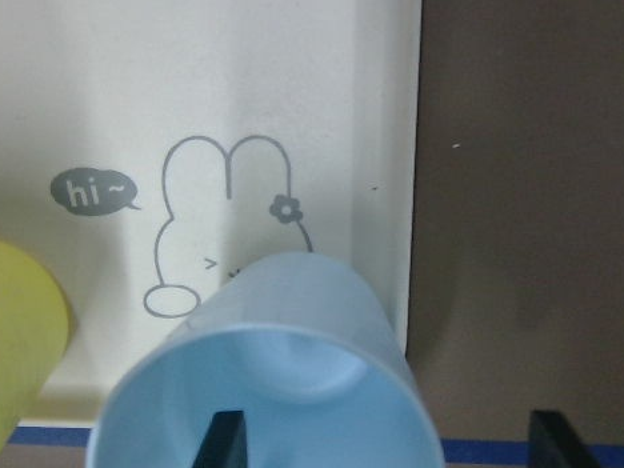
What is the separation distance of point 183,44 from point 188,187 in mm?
45

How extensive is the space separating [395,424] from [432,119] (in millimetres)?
93

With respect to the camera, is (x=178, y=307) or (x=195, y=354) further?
(x=178, y=307)

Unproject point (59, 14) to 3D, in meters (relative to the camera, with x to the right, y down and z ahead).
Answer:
(-0.077, -0.067, 0.191)

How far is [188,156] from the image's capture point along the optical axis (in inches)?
7.90

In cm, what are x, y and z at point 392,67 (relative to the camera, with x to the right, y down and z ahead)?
(2.5, -5.1, 18.6)

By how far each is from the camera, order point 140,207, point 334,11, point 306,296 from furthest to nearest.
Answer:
point 140,207
point 334,11
point 306,296

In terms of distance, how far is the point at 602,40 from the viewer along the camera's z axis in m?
0.18

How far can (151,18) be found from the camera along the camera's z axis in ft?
0.62

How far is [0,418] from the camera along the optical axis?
0.17 meters

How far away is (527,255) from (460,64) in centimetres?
6.7

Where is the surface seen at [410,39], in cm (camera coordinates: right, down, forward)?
(3.0, -5.9, 18.4)

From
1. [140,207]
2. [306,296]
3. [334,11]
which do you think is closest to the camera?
[306,296]

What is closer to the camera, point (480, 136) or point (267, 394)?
point (480, 136)

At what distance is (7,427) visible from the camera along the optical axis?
170mm

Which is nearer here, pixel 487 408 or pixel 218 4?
pixel 218 4

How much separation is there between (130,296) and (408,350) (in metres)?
0.10

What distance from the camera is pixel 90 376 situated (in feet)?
0.74

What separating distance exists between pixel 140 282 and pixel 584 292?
0.15m

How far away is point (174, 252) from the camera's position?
0.690ft

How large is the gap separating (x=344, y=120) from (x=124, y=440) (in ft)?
0.36

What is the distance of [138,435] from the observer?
154 millimetres

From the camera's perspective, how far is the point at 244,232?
20.6 centimetres
